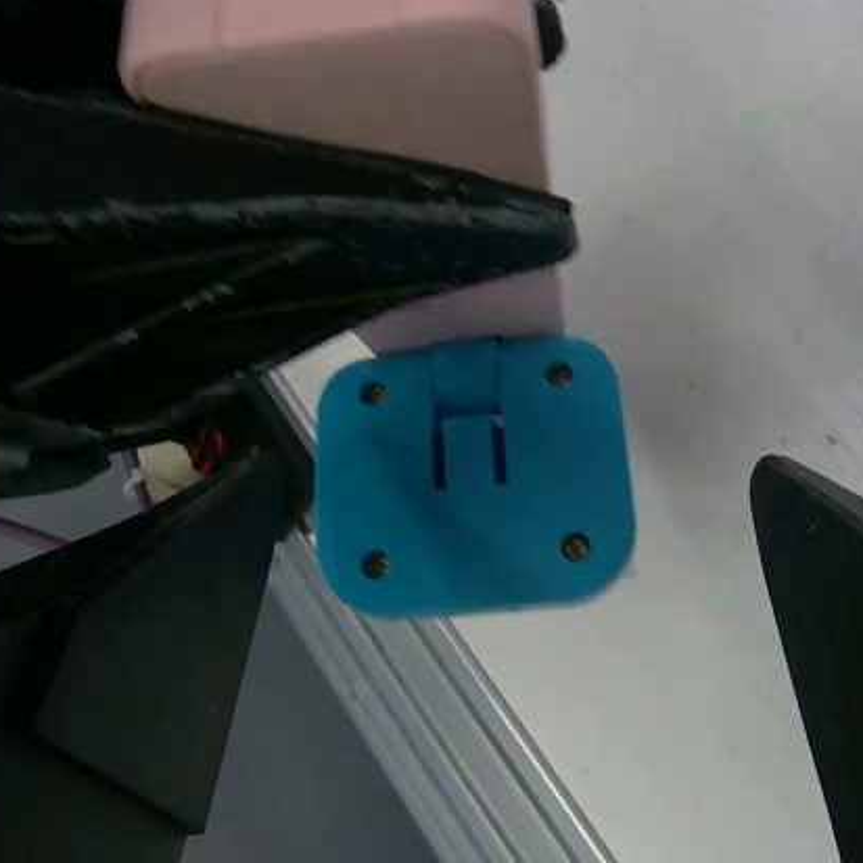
The distance from the camera to the pink socket strip at 345,7 is 8 centimeters.
